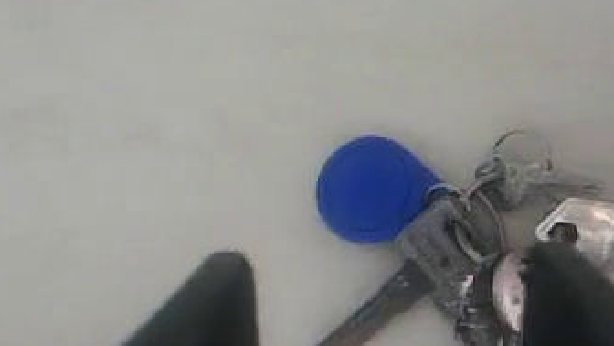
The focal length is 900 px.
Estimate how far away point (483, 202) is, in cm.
25.5
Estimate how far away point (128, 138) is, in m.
0.286
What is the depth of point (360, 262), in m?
0.262
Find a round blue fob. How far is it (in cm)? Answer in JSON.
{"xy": [375, 185], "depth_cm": 25.5}
